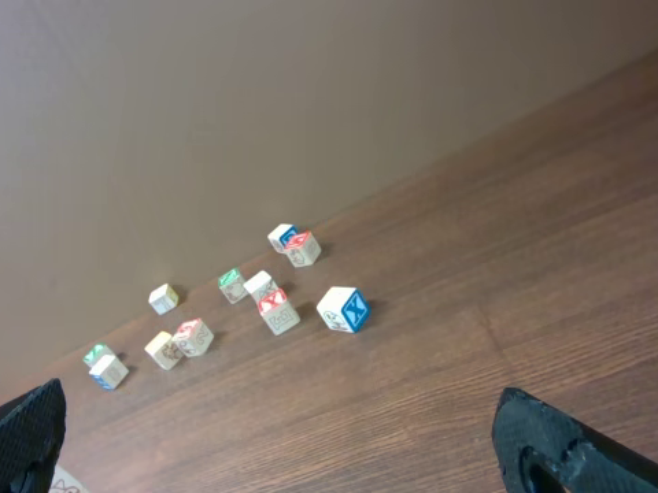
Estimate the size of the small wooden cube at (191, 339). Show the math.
True size ≈ 4.2 cm
Edges: (181, 350), (206, 325)
Size in the image = √((206 - 181)² + (350 - 325)²) = 35 px
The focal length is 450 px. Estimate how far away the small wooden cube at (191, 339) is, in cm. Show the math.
Distance = focal length × true size / size in the image = 450 × 4.2 / 35 = 54.0 cm
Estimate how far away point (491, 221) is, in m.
0.434
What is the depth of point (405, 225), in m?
0.515
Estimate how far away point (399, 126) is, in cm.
59.6
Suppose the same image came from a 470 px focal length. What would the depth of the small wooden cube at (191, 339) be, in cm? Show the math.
Distance = focal length × true size / size in the image = 470 × 4.2 / 35 = 56.4 cm
